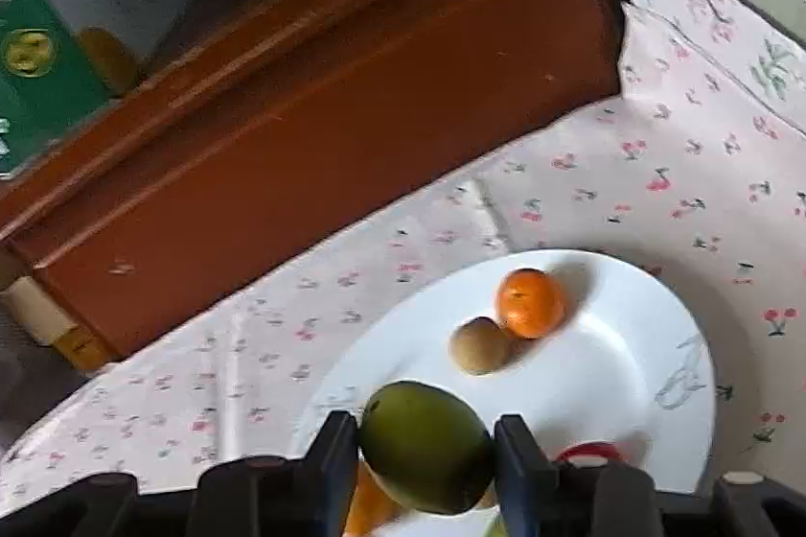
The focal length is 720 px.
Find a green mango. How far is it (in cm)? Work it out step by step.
Location: (426, 459)
Edges: (426, 385), (426, 512)
Apparent size = 512 − 385 = 127 px
Real size ≈ 2.5 cm
Distance from the camera = focal length × real size / apparent size = 720 × 2.5 / 127 = 14.2 cm
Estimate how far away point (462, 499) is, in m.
0.131
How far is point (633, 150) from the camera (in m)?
0.408
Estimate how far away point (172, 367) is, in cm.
48.4
